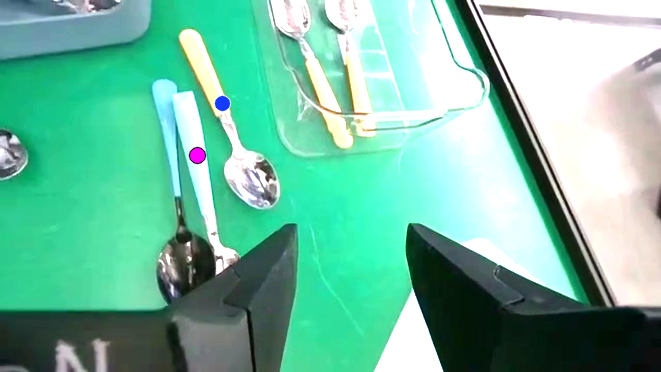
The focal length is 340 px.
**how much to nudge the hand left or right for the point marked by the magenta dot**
Roughly 11.9 cm left for the point marked by the magenta dot.

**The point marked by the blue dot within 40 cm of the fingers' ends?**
yep

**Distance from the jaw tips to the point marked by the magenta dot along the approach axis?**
17.4 cm or so.

